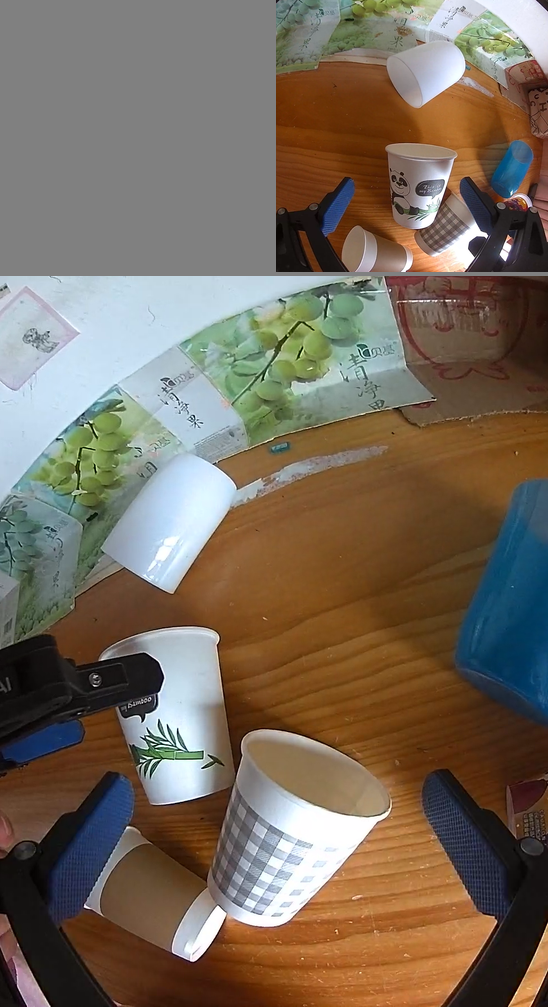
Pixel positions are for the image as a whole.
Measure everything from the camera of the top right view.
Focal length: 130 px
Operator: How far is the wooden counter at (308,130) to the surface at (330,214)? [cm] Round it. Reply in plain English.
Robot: The 3D distance between the wooden counter at (308,130) and the surface at (330,214) comes to 12 centimetres.
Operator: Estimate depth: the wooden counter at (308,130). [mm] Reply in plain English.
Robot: The distance from the camera to the wooden counter at (308,130) is 130 millimetres.
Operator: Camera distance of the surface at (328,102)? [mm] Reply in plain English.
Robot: The surface at (328,102) sits 139 millimetres from the camera.
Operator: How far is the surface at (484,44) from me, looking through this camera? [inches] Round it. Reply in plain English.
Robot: Seen from the camera, the surface at (484,44) lies at a depth of 7 inches.
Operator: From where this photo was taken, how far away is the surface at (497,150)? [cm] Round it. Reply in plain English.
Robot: From the viewpoint of this photo, the surface at (497,150) is 23 centimetres away.
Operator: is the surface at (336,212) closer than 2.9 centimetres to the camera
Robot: No.
